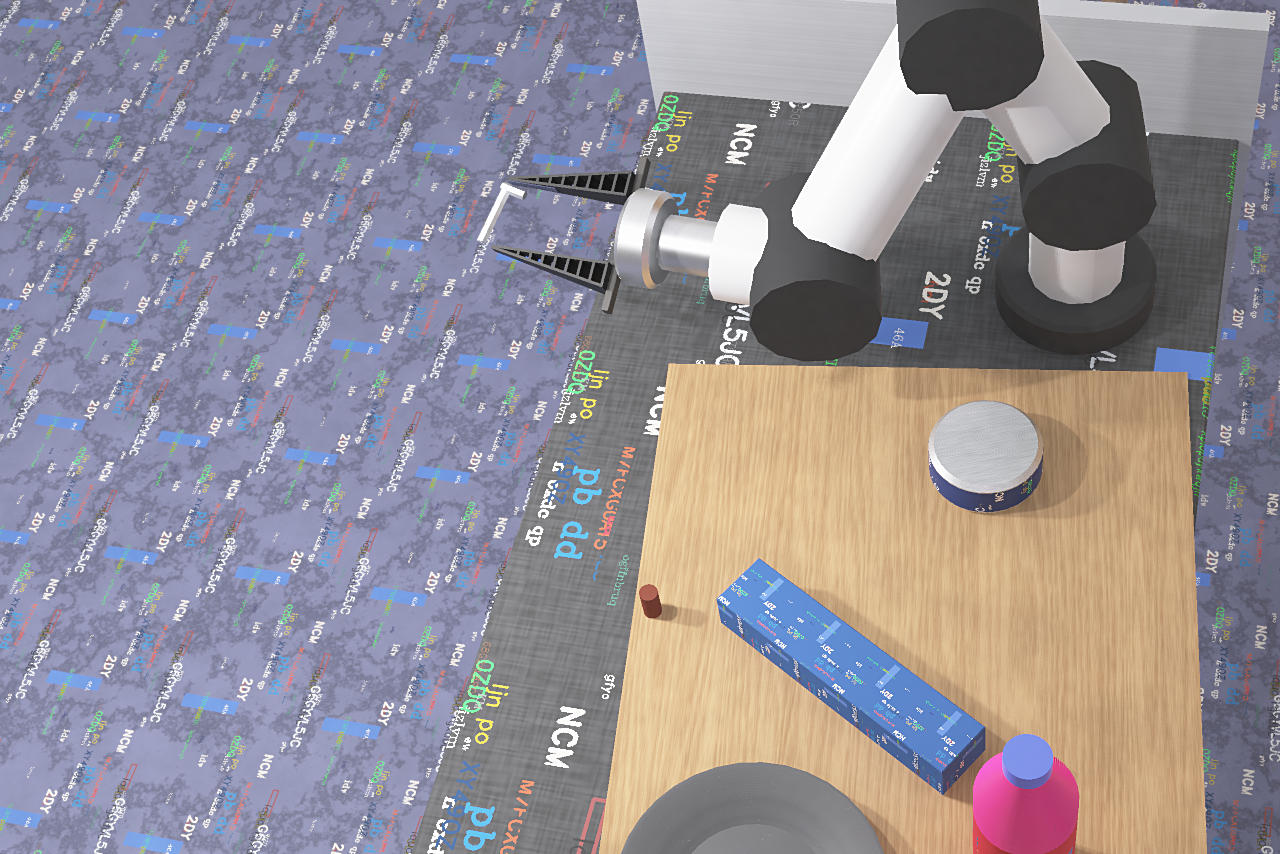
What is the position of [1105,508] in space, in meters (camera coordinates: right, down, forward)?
(0.347, 0.061, 1.507)

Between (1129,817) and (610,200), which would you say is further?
(610,200)

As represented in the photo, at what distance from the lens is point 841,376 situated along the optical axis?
1611 millimetres

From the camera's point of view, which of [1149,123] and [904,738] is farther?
[1149,123]

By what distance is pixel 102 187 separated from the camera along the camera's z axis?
272.5cm

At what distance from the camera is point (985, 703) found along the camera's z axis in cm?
142.6

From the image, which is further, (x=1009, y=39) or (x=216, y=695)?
(x=216, y=695)

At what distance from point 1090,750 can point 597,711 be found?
0.349m

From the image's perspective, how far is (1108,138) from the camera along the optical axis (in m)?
1.445

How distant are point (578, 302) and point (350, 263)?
312 mm

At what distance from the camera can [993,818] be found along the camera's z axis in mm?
1237

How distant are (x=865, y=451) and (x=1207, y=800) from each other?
0.687 metres

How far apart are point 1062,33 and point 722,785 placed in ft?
2.257

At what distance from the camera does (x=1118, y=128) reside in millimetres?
1455

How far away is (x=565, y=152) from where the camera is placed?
2648mm

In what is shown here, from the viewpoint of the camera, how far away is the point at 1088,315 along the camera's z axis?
1.573 meters

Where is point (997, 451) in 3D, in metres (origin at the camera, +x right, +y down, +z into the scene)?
(0.266, 0.018, 1.507)
